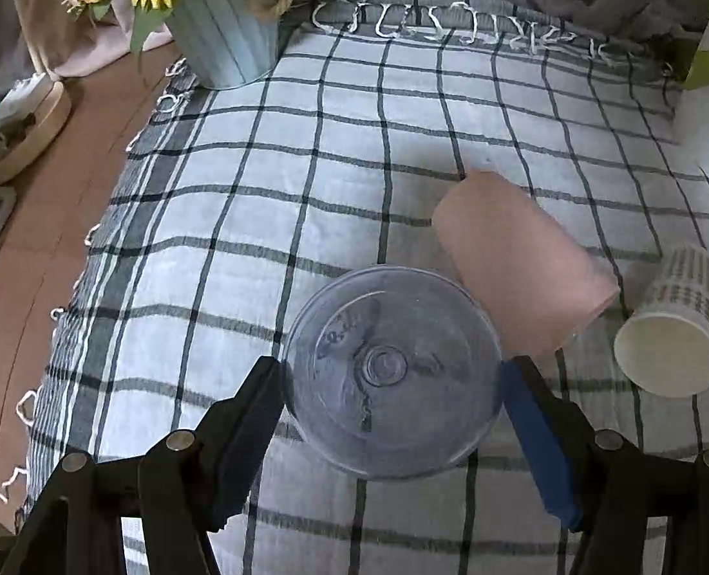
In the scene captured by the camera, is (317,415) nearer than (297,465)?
Yes

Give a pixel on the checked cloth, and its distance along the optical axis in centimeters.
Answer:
[270,211], 28.8 centimeters

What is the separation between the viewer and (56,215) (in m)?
0.316

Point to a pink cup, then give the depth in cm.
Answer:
[521,263], 19.1 cm

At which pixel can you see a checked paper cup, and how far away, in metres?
(672, 327), 0.172 metres

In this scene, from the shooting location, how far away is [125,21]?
0.414m

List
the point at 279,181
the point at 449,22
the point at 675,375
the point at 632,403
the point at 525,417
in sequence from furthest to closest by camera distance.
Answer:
the point at 449,22 → the point at 279,181 → the point at 632,403 → the point at 675,375 → the point at 525,417

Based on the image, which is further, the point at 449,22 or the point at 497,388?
the point at 449,22

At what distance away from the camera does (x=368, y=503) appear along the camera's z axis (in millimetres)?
197

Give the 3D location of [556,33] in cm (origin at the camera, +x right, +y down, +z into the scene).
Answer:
(24.6, -31.6, 37.0)

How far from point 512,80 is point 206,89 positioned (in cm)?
33.9

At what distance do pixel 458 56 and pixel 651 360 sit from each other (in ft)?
1.217

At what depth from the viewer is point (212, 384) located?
232mm

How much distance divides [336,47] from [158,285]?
332mm

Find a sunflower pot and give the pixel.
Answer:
[225,18]

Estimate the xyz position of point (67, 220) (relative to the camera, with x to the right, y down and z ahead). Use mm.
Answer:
(-287, -60, 312)

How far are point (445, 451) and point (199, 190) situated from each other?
27.9 cm

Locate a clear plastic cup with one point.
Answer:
[392,372]

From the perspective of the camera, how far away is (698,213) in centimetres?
27.1

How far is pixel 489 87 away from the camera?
355 millimetres

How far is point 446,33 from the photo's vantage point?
15.66 inches

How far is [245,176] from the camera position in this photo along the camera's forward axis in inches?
12.11
